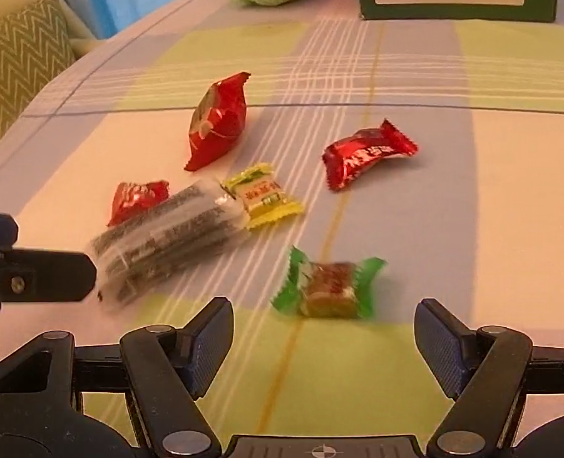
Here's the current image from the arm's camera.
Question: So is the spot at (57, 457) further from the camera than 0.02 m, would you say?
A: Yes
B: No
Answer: A

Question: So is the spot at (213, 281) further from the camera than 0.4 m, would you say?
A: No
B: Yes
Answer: A

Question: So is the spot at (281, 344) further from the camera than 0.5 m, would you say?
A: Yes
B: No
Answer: B

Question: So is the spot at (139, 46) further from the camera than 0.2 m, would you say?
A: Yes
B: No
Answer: A

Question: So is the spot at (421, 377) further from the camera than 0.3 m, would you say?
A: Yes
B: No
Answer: B

